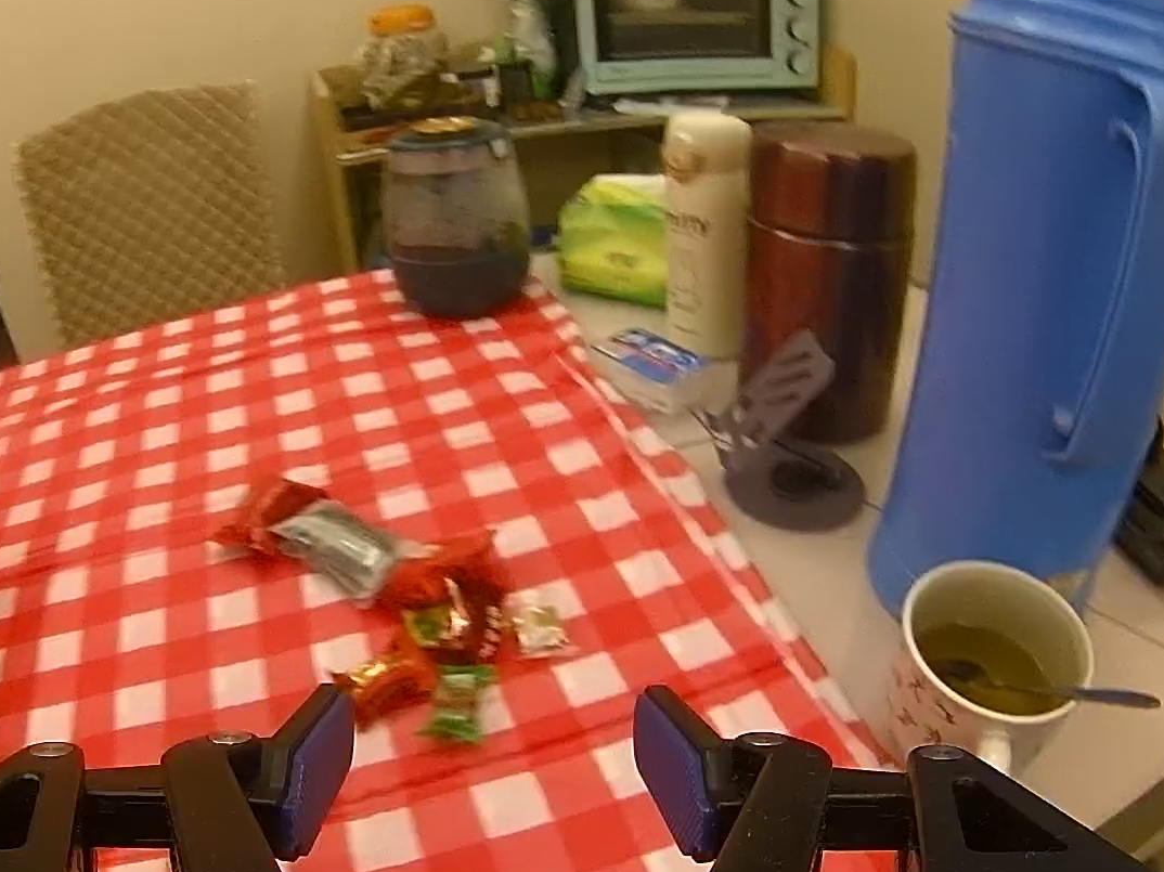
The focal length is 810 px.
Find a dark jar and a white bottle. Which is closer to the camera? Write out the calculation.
Dark jar: pixel (457, 230), depth ≈ 64.5 cm
White bottle: pixel (701, 230), depth ≈ 54.5 cm
Depths: 54.5 < 64.5
Closer: white bottle
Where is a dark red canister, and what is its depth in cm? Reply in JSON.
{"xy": [825, 277], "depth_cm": 44.7}
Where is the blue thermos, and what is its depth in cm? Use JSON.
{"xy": [1060, 244], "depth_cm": 23.4}
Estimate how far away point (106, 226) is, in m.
1.19
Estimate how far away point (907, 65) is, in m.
1.02
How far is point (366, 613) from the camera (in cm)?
42.3
